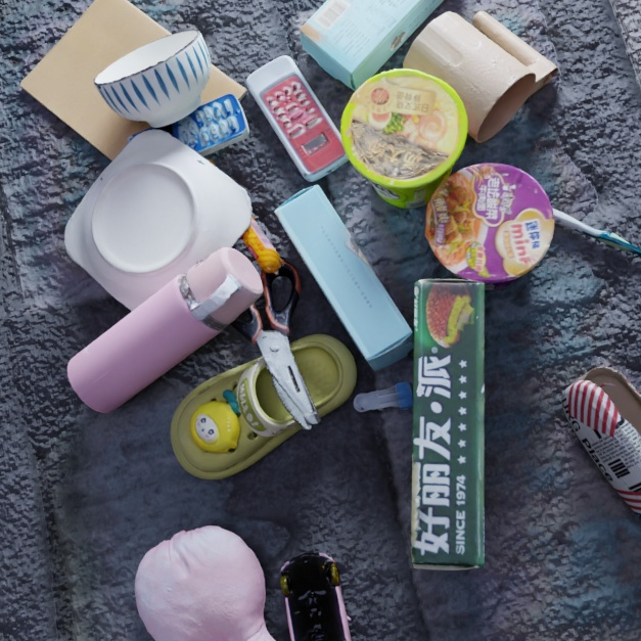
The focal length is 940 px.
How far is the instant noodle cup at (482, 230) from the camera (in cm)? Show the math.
Edge pixels: (424, 222), (554, 222)
Physical span across the line of sight: about 12.0 cm
Apparent span = 554 - 424 = 130 px
Depth = focal length * physical span / apparent span = 940 * 12.0 / 130 = 86.8 cm
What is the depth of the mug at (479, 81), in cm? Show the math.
Edge pixels: (428, 22), (519, 110)
Physical span across the line of sight: about 12.4 cm
Apparent span = sqrt((519 - 428)^2 + (110 - 22)^2) = 127 px
Depth = focal length * physical span / apparent span = 940 * 12.4 / 127 = 91.8 cm
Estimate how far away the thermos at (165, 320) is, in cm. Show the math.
Edge pixels: (78, 397), (251, 263)
Physical span across the line of sight: about 20.1 cm
Apparent span = sqrt((251 - 78)^2 + (397 - 263)^2) = 219 px
Depth = focal length * physical span / apparent span = 940 * 20.1 / 219 = 86.3 cm
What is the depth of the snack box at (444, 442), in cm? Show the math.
Edge pixels: (447, 279), (447, 570)
Physical span across the line of sight: about 25.6 cm
Apparent span = 570 - 279 = 291 px
Depth = focal length * physical span / apparent span = 940 * 25.6 / 291 = 82.7 cm
